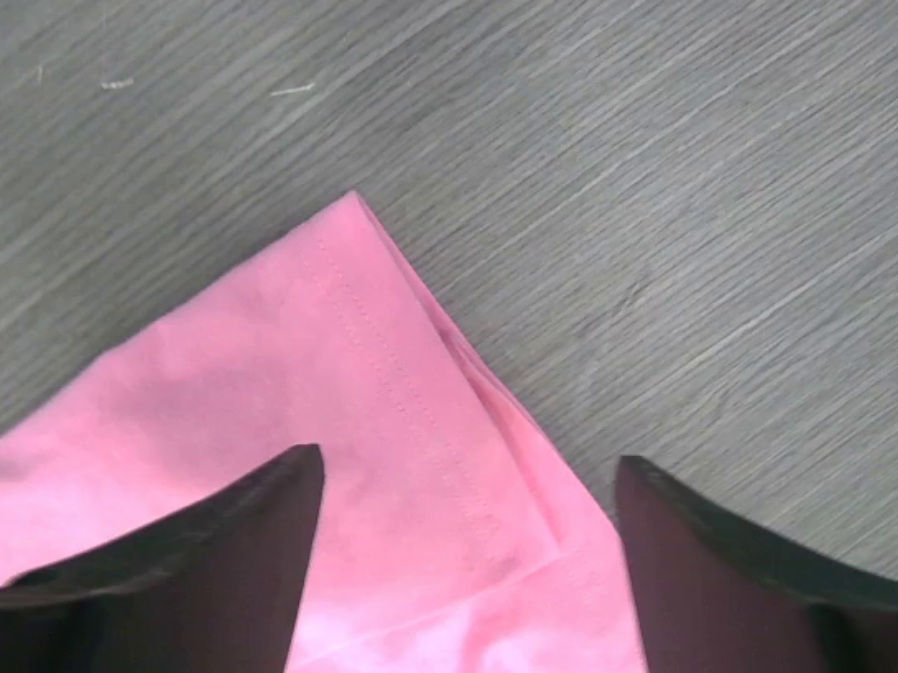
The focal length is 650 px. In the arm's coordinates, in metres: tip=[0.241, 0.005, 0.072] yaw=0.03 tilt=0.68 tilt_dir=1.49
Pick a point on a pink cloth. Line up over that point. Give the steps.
Pink cloth: at (466, 624)
Going straight down, the gripper lands at: (452, 413)
Gap right in the picture ≈ 0.006 m
Gap up in the picture ≈ -0.076 m
Picture right, in the arm's axes = (cos(yaw), sin(yaw)) = (cos(0.03), sin(0.03)) = (1.000, 0.030)
Picture up, in the arm's axes = (-sin(yaw), cos(yaw)) = (-0.030, 1.000)
Move = gap right × picture right + gap up × picture up = 0.006 × (1.000, 0.030) + (-0.076) × (-0.030, 1.000) = (0.008, -0.076) m
Target = tip + move = (0.241, 0.005) + (0.008, -0.076) = (0.249, -0.071) m
Distance to move = √(0.008² + (-0.076)²) = 0.076 m
Lined up before moving (within 0.02 m)? 0.076 ≥ 0.02, so no
